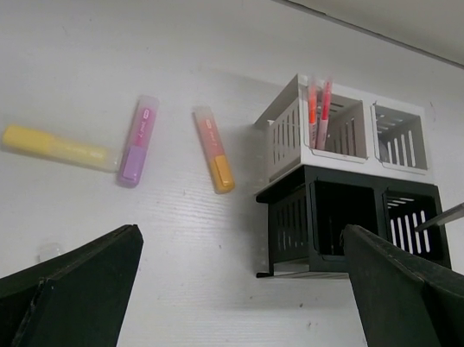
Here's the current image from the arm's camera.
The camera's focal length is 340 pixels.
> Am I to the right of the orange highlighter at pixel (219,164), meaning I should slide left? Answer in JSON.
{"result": true}
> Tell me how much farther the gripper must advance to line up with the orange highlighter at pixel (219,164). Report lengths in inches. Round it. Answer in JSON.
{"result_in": 9}
